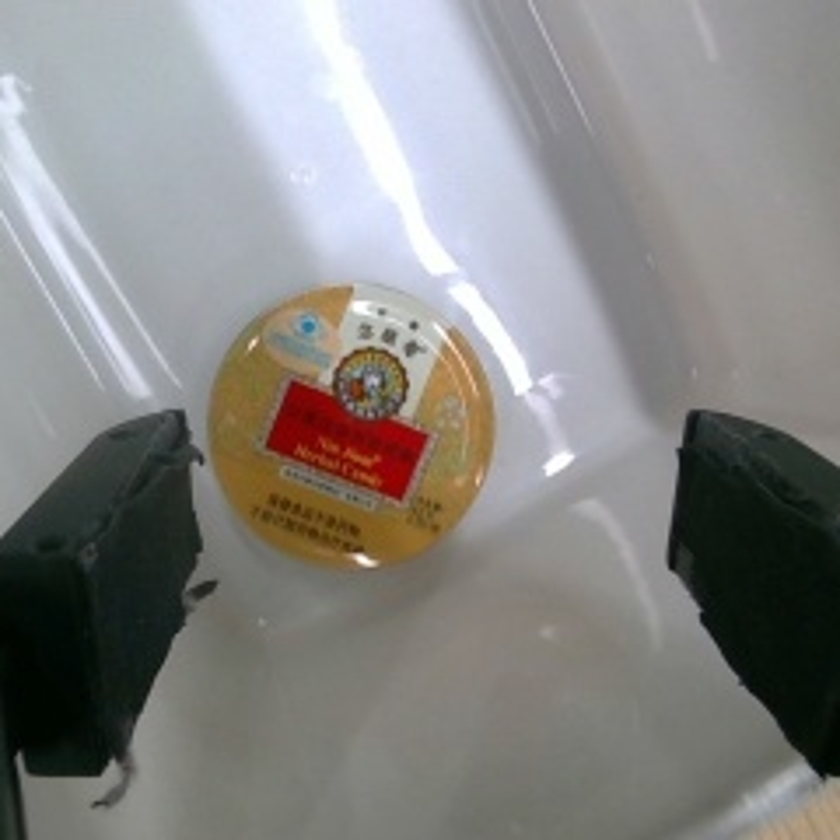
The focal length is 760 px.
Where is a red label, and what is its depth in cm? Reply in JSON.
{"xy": [355, 449], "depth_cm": 19.1}
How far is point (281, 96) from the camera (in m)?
0.198
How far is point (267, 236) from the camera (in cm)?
20.1
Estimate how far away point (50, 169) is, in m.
0.194
